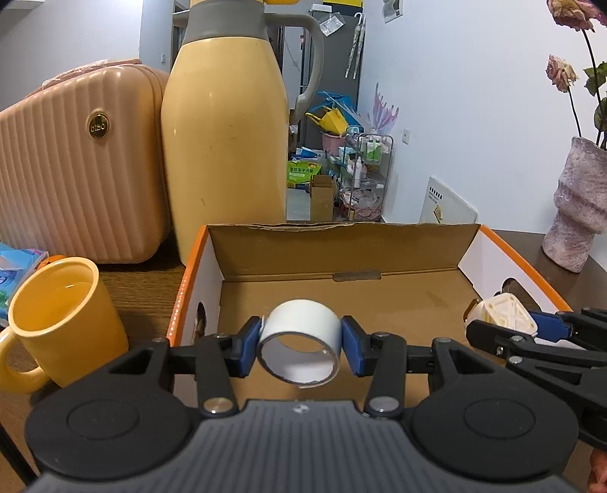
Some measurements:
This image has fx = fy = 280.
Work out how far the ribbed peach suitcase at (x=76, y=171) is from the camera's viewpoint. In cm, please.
roughly 22.0cm
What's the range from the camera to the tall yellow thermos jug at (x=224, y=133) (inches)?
roughly 9.3in
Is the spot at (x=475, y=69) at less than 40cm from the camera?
no
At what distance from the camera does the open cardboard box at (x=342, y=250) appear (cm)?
roughly 29.8cm
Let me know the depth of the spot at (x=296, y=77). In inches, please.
roughly 138.6in
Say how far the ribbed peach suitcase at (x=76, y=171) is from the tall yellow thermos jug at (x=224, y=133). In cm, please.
roughly 17.1cm
